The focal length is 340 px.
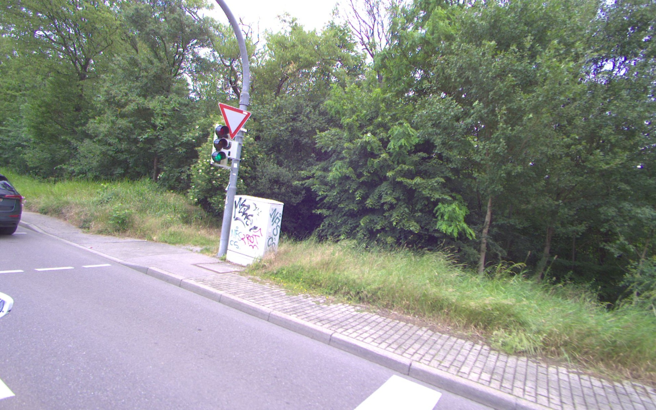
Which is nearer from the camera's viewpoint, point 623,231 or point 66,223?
point 623,231

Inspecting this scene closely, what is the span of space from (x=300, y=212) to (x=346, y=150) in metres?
3.72

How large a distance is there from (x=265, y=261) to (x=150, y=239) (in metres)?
4.60

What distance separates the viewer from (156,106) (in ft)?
43.5

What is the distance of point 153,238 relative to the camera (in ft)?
31.5

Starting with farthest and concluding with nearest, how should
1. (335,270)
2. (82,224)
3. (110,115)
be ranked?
(110,115), (82,224), (335,270)

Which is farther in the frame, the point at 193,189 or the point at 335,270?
the point at 193,189

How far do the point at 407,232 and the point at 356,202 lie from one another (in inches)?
74.5

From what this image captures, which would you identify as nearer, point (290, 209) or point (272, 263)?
point (272, 263)

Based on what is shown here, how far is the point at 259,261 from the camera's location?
713 cm

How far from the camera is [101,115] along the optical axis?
18.0 meters

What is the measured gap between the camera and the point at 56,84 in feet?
61.4

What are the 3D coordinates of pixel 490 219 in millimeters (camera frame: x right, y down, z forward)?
(4426, 132, 9289)

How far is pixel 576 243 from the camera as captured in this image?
13.1 m

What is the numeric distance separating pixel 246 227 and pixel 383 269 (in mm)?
3154

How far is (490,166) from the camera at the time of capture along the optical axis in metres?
7.95

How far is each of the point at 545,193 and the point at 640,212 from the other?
1.85 meters

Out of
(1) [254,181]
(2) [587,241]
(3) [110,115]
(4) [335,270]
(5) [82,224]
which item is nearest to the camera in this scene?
(4) [335,270]

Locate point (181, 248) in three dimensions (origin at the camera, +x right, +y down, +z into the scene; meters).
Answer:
(-3.93, 0.87, 8.99)

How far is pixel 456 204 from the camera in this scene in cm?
932

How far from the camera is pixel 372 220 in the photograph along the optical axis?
1017 cm

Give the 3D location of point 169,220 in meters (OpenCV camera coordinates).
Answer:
(-5.15, 0.20, 10.87)

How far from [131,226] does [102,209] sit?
1061mm
